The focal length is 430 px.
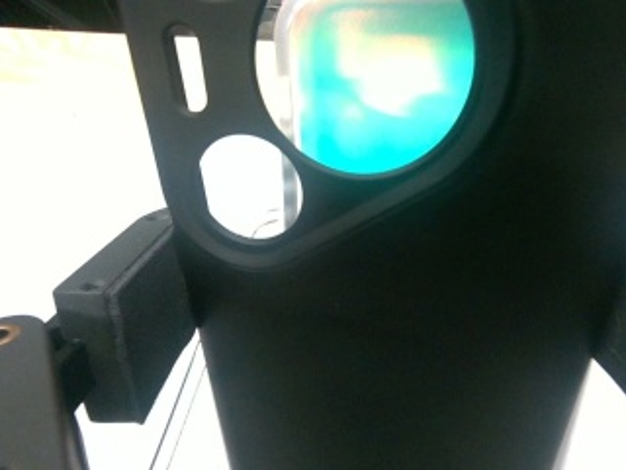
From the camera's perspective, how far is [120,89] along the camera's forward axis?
30.3cm

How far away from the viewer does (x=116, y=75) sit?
311mm

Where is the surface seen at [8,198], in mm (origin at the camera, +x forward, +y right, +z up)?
(238, -162, 19)

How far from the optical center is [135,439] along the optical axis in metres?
0.163

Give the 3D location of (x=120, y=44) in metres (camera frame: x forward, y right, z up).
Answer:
(0.331, -0.145, 0.144)

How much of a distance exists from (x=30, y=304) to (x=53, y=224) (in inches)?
1.68

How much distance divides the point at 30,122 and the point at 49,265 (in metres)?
0.109

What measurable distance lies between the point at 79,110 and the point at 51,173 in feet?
0.250

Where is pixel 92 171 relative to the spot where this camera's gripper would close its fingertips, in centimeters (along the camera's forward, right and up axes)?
(12.6, -13.5, 4.1)

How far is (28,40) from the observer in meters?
0.351

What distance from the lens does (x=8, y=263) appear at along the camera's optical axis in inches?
8.49

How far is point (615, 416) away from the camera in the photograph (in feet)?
0.439

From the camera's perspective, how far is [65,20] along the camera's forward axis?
1313 millimetres

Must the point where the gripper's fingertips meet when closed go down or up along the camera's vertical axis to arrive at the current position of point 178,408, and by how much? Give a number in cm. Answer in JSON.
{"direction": "down", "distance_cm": 6.0}

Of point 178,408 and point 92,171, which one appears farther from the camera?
point 92,171

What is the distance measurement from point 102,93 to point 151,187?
0.124 metres

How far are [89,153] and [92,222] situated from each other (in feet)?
0.159

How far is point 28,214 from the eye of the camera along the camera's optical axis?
0.753 feet

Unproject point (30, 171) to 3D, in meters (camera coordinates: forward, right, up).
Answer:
(0.245, -0.156, 0.035)

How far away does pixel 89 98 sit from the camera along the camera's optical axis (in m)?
0.302
